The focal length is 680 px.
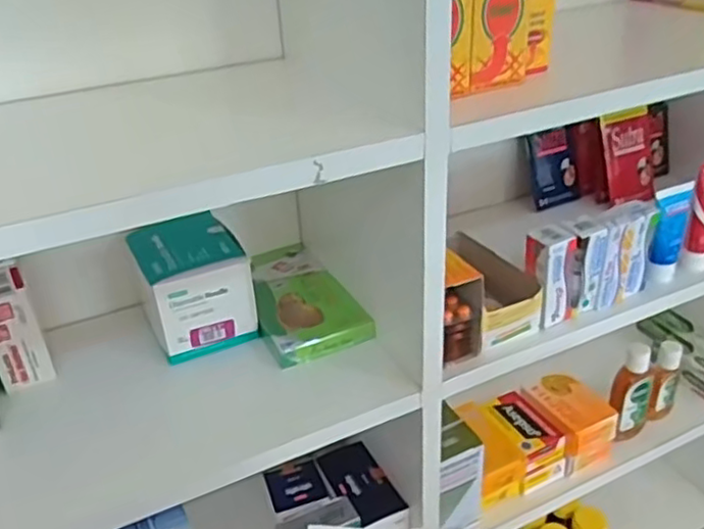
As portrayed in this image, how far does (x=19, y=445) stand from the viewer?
571 millimetres

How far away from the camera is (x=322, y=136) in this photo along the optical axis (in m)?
0.652

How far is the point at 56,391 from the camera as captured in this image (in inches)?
23.29

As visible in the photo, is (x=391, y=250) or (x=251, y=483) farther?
(x=251, y=483)

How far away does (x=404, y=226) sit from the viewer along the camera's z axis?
0.500m

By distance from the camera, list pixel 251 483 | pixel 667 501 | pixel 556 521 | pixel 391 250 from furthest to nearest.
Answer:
pixel 667 501 > pixel 556 521 > pixel 251 483 > pixel 391 250

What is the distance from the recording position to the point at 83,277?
0.669m

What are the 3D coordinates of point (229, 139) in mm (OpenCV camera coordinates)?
(-119, -121, 661)

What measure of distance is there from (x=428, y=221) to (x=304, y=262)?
0.828 ft

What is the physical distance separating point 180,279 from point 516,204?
0.452 metres

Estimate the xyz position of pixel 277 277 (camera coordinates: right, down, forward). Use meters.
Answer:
(-0.074, 0.013, 0.676)

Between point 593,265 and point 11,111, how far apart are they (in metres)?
0.531

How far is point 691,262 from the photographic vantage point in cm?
68.5

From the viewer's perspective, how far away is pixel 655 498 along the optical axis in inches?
40.54

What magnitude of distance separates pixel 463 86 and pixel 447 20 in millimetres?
94

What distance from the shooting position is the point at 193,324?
0.591 m

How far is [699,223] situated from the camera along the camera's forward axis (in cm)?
66.5

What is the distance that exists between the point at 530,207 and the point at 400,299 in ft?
1.138

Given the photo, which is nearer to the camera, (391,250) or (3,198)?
(391,250)

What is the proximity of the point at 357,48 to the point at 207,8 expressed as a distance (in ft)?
0.461

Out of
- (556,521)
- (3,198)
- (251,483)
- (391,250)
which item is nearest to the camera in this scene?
(391,250)

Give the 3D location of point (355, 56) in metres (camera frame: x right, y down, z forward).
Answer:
(0.003, -0.194, 0.637)
